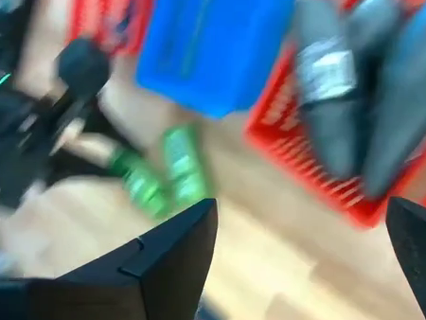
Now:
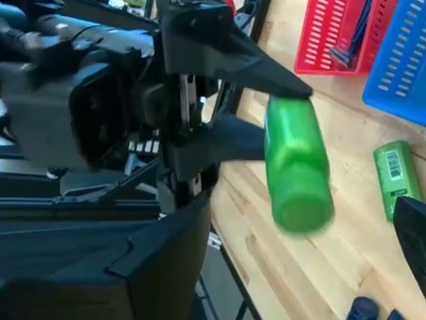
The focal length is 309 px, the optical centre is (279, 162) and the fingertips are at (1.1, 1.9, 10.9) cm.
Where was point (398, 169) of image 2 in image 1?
[182, 152]
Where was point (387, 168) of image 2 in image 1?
[170, 151]
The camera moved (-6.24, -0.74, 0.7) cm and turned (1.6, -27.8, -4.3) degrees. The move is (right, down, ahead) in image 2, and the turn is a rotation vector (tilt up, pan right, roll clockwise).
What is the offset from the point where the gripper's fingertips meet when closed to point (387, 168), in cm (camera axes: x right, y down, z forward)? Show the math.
In image 1: (170, 151)
Lens distortion: small
Without the rotation = (170, 151) rotated by (-1.6, 27.8, 4.3) degrees = (325, 158)
Disparity in x = 325 − 387 = -62 px
Pixels from centre = 325 − 279 = 46 px
Depth = (focal length × move right − pixels from centre × move ahead) / disparity = (309 × (-6.24) − 46 × 0.7) / (-62) = (-1928.16 − 32.2) / (-62) = -1960.36 / (-62) = 31.6 cm
Right of the camera ≈ 11.2 cm
Down from the camera ≈ 0.6 cm
From the fingertips = (right, down, depth) − fingertips = (11.2, 0.6, 31.6) − (1.1, 1.9, 10.9) = (10.1, -1.3, 20.7) cm
Between the fingers? no
